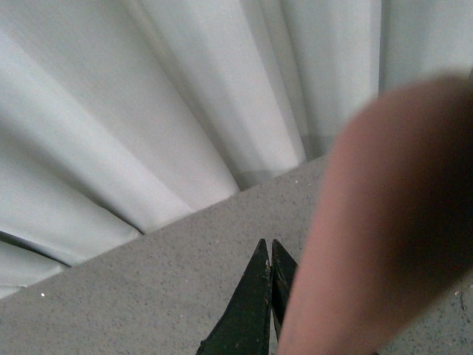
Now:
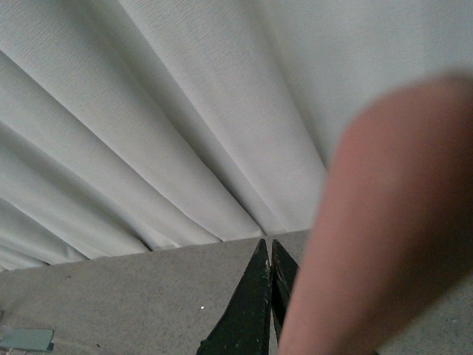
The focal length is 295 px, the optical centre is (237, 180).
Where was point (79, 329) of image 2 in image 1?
out of view
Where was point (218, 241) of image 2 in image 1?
[18, 289]
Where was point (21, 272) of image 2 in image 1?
out of view
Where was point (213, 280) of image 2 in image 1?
[12, 335]
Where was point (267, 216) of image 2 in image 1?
[55, 251]
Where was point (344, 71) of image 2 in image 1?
[33, 110]
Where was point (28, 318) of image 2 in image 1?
out of view
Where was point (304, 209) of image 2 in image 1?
[81, 237]
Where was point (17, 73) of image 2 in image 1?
out of view
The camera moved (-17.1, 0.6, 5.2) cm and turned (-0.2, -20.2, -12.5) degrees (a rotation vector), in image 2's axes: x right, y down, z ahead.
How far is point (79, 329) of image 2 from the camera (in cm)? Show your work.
In image 1: out of view, so can't triangulate
Depth ≈ 57.6 cm
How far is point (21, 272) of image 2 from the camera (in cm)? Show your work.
In image 1: out of view, so can't triangulate
Depth ≈ 83.0 cm
